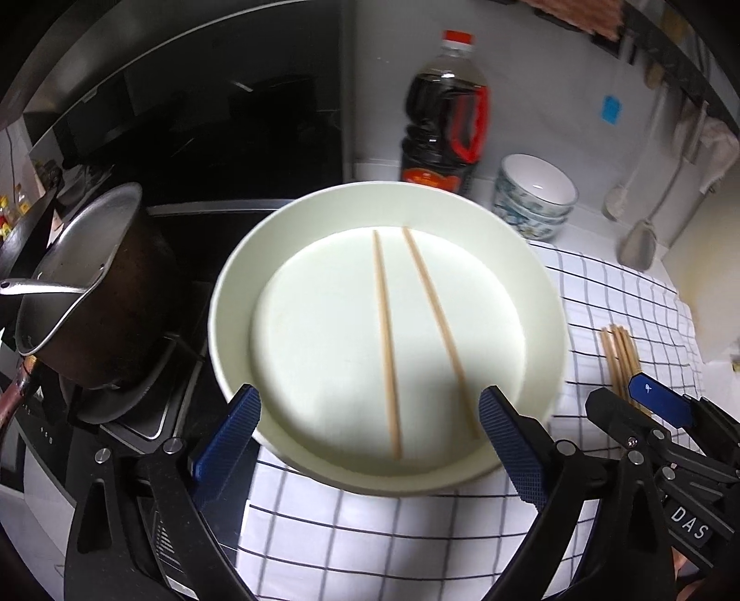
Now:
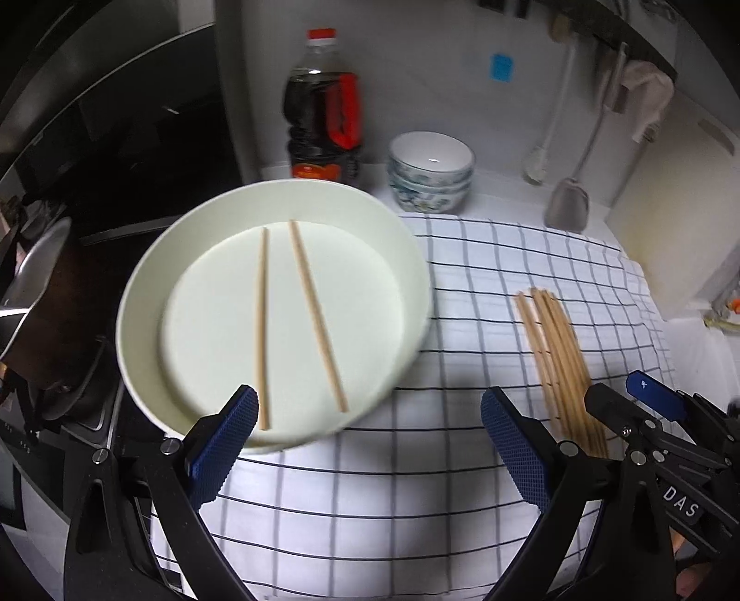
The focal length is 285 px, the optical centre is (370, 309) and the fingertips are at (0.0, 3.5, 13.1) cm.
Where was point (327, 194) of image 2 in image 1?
[451, 206]
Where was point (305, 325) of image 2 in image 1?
[437, 346]
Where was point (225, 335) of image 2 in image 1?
[342, 347]
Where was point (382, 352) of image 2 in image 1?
[510, 381]
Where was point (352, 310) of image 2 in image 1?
[479, 334]
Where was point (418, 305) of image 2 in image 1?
[551, 338]
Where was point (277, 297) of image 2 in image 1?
[400, 310]
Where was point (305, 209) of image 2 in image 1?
[423, 217]
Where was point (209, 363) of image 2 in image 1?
[322, 377]
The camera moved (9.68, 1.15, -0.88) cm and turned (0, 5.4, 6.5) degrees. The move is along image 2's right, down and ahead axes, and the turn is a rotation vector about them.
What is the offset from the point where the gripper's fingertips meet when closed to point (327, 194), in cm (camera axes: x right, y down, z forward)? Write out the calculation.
Same point in image 1: (451, 206)
Lens distortion: too large to triangulate
Depth by eye ≈ 30.6 cm
Right of the camera ≈ -4.9 cm
Down from the camera ≈ -13.2 cm
From the fingertips = (right, down, depth) − fingertips = (-4.9, -13.2, 30.6) − (0.0, 3.5, 13.1) = (-4.9, -16.7, 17.5) cm
Between the fingers? no
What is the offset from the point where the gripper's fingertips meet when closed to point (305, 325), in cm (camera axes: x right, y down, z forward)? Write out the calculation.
Same point in image 1: (437, 346)
Lens distortion: small
Corrected for the turn = (437, 346) rotated by (0, -5.4, -6.5) degrees = (413, 339)
Disparity in x = 413 − 305 = 108 px
Pixels from centre = 413 − 370 = 43 px
Depth = (focal length × move right − pixels from centre × move ahead) ÷ disparity = (285 × 9.68 − 43 × (-0.88)) ÷ 108 = (2758.8 − (-37.84)) ÷ 108 = 2796.64 ÷ 108 = 25.9 cm
Right of the camera = (x − centre x) × depth ÷ focal length = (305 − 370) × 25.9 ÷ 285 = -5.9 cm
Down from the camera = (y − centre y) × depth ÷ focal length = (325 − 309) × 25.9 ÷ 285 = 1.5 cm
From the fingertips = (right, down, depth) − fingertips = (-5.9, 1.5, 25.9) − (0.0, 3.5, 13.1) = (-5.9, -2.0, 12.8) cm
Between the fingers? no
